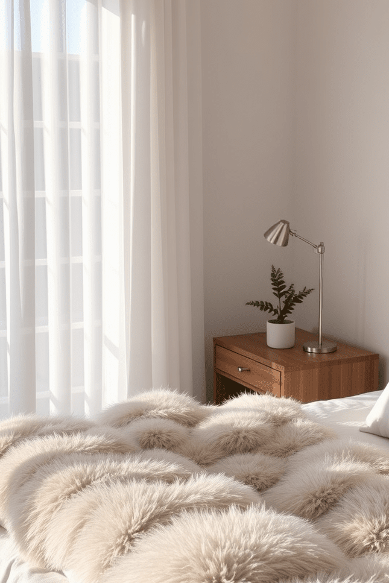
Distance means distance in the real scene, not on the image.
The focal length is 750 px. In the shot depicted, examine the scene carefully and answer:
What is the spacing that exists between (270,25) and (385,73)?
0.74 meters

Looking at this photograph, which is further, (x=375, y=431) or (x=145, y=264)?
(x=145, y=264)

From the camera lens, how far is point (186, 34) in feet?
10.7

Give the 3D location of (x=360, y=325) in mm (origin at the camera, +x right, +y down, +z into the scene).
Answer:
(745, 151, 3368)

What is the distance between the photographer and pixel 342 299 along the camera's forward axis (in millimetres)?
3471

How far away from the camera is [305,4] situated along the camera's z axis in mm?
3570

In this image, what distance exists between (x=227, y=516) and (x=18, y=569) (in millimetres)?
487

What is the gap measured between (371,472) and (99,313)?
1717 millimetres

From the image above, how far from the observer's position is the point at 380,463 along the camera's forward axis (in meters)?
1.81

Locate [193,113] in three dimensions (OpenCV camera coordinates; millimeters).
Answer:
(-5, -794, 3318)

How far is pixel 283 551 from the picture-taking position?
1.23m

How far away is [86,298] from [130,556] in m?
1.96

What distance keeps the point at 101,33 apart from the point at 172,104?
42cm

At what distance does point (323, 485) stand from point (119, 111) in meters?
2.03

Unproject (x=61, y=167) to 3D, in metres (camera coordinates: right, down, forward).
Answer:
(-0.54, -0.50, 3.05)

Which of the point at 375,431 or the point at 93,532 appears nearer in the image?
the point at 93,532

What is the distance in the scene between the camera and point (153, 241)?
3.23m

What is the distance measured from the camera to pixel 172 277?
328 cm

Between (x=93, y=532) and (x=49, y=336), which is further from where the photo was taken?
(x=49, y=336)

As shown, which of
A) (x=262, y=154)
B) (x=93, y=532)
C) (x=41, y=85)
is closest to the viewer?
(x=93, y=532)

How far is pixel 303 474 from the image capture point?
1.71 metres

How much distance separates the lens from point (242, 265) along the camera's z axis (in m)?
3.68

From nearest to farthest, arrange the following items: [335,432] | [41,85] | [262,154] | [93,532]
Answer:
[93,532] → [335,432] → [41,85] → [262,154]
